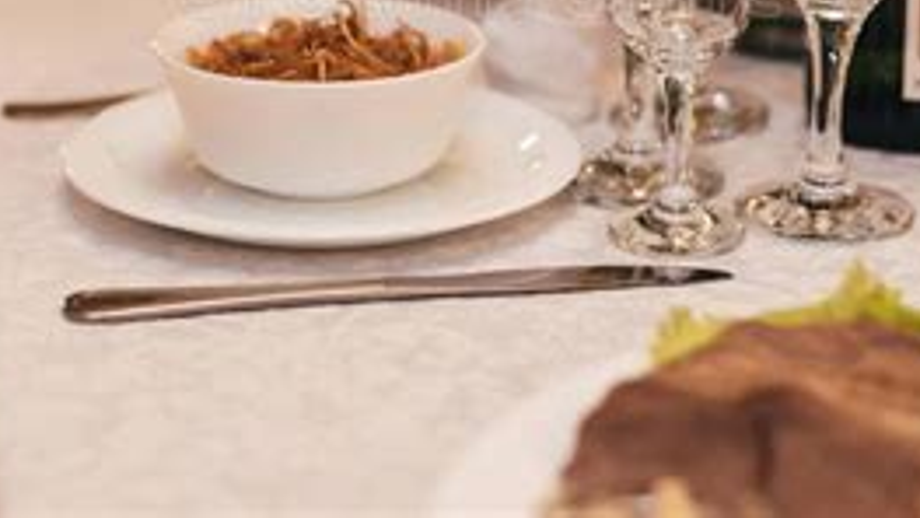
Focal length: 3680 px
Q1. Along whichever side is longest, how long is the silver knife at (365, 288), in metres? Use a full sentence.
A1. The length of the silver knife at (365, 288) is about 0.21 m.

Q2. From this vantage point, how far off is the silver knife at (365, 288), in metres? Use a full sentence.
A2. The silver knife at (365, 288) appears at a camera distance of 1.19 m.

